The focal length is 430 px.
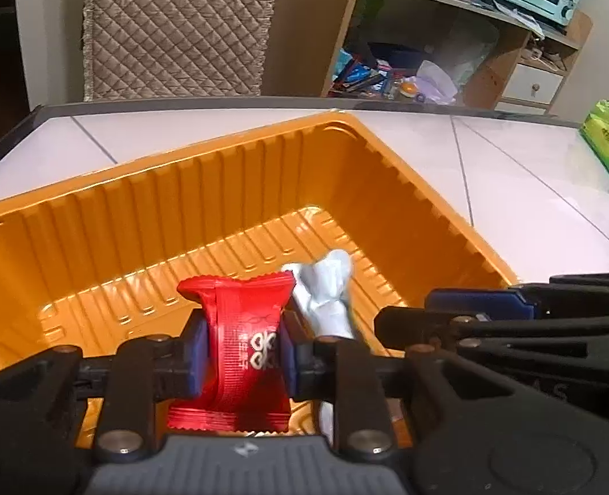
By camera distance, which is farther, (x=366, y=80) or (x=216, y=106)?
(x=366, y=80)

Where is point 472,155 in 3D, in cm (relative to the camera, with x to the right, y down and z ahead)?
(19.5, -10.1, 45.5)

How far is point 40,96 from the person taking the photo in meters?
1.07

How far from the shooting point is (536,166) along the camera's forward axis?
1.601 ft

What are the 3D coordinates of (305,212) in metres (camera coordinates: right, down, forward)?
(0.001, -0.027, 0.321)

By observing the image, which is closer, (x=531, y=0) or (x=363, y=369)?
(x=363, y=369)

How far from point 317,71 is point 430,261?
0.77 metres

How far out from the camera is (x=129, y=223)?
0.23 metres

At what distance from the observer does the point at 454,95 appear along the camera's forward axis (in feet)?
3.59

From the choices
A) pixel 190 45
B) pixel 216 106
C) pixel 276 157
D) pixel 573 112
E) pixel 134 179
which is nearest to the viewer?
pixel 134 179

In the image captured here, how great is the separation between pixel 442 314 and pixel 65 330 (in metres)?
0.20

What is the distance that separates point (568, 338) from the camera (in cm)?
10.7

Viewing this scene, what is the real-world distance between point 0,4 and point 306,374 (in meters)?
2.86

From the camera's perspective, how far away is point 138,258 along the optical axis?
0.25 meters

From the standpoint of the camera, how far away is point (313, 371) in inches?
4.10

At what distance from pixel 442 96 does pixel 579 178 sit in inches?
26.11

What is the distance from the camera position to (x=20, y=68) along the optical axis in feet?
4.87

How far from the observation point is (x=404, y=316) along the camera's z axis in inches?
6.95

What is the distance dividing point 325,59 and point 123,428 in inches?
37.04

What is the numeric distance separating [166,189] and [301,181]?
0.342ft

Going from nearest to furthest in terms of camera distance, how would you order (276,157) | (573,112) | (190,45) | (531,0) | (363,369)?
(363,369)
(276,157)
(190,45)
(531,0)
(573,112)

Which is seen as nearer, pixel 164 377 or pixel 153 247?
pixel 164 377

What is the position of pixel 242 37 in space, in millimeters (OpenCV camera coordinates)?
(-135, -489, 904)
